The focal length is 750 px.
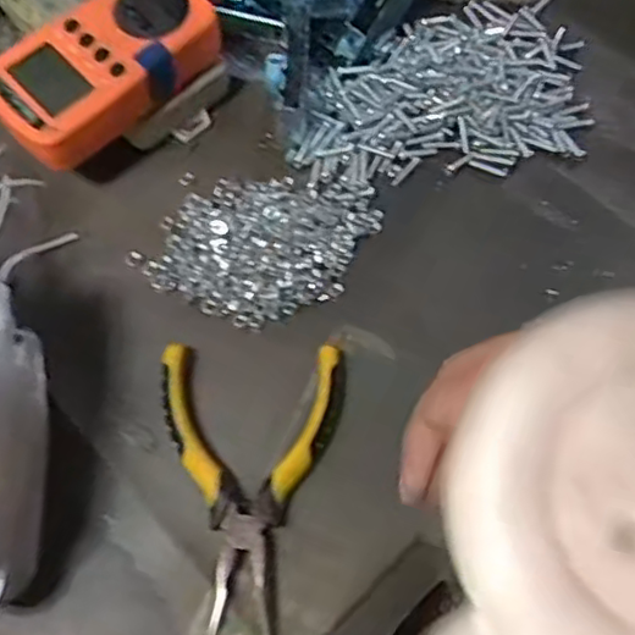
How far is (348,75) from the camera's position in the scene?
477 millimetres

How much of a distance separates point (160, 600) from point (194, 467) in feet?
0.21

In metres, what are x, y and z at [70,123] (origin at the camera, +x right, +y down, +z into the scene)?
(-0.130, -0.102, 0.393)

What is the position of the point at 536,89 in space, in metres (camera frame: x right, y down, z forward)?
(0.137, -0.143, 0.467)

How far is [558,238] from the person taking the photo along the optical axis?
0.45 meters

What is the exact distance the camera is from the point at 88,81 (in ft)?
1.33

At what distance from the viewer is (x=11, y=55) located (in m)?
0.41

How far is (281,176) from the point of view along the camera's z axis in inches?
17.91

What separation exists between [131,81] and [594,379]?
1.112ft

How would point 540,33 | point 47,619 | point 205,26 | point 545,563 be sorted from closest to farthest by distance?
point 545,563, point 47,619, point 205,26, point 540,33

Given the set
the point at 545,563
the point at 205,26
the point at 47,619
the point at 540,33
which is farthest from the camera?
the point at 540,33

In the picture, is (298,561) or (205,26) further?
(205,26)

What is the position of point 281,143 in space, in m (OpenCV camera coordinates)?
(-0.022, -0.108, 0.464)

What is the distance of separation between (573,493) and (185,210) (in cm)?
34.8

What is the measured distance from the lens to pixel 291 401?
0.41m

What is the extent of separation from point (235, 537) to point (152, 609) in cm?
5.3

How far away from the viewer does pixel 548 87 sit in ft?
1.56

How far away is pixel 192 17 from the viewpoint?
0.41 m

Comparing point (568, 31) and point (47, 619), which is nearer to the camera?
point (47, 619)

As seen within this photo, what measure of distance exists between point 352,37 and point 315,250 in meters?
0.15

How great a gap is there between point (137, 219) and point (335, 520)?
0.21 meters

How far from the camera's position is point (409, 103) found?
18.11 inches

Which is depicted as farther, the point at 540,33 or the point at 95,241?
the point at 540,33
